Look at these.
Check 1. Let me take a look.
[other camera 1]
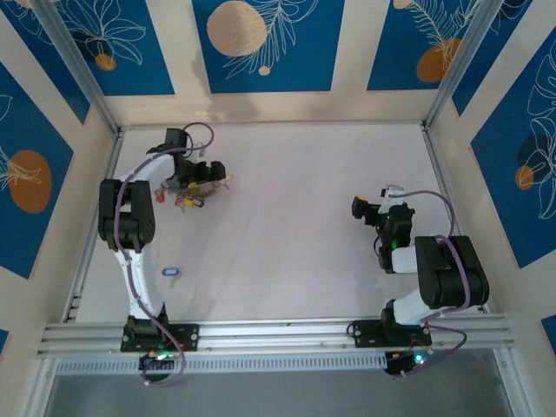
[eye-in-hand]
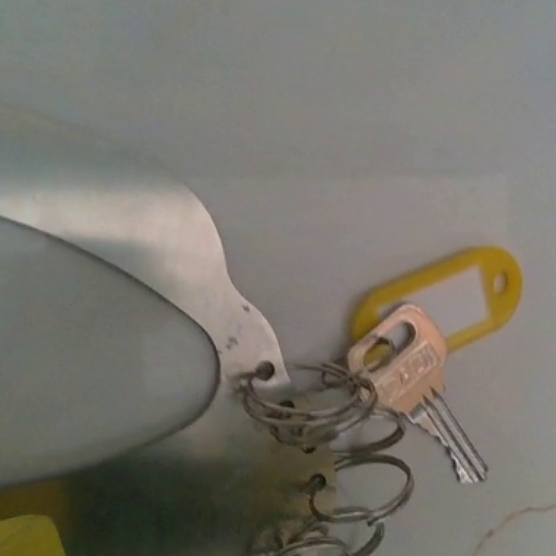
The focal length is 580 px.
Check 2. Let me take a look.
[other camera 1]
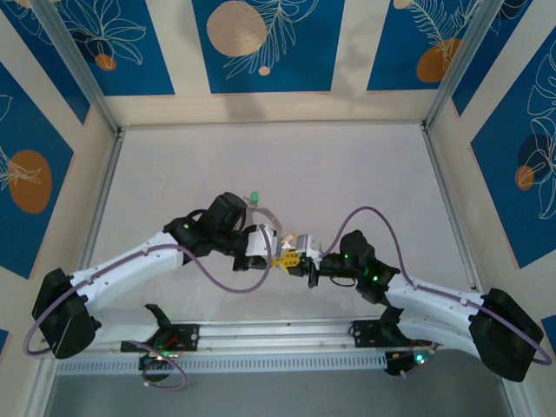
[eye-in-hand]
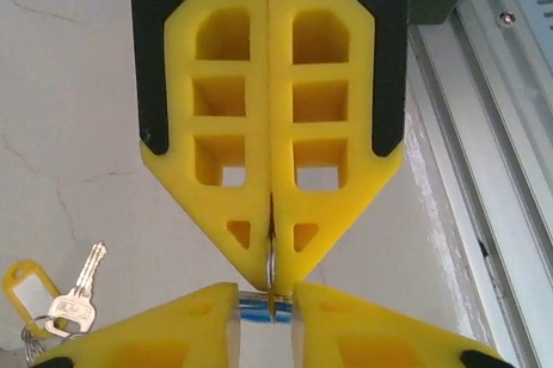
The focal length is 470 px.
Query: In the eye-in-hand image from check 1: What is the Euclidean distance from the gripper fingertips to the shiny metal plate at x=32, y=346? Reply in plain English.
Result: The gap is 6.7 cm.
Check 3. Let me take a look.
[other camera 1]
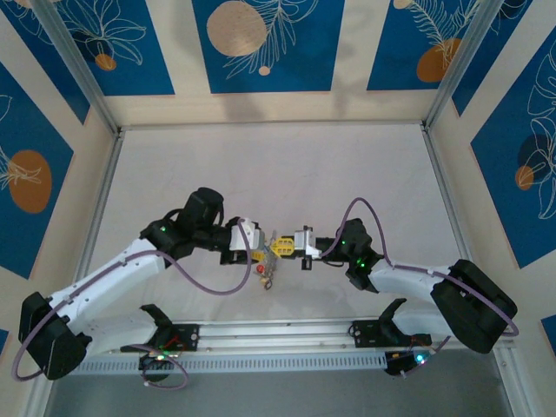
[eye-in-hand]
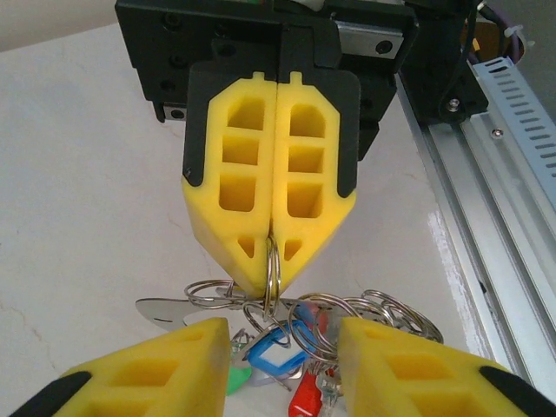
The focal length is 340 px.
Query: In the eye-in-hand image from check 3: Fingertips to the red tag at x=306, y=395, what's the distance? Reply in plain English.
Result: It measures 18.0 cm.
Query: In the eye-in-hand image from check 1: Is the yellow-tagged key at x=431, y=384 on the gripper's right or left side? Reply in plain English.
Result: Easy: right.
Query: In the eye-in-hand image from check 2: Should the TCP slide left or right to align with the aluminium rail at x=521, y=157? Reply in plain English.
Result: I'd say right.
